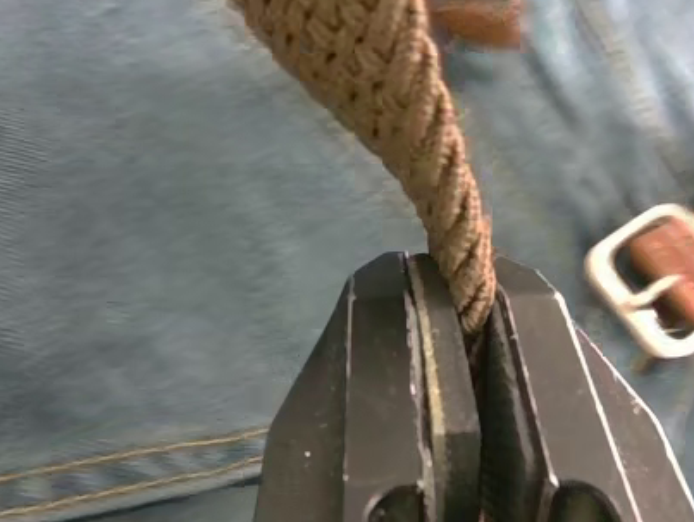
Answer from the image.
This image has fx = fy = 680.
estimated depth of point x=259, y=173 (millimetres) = 199
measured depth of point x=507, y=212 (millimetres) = 221
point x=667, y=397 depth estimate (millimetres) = 214
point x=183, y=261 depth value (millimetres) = 183
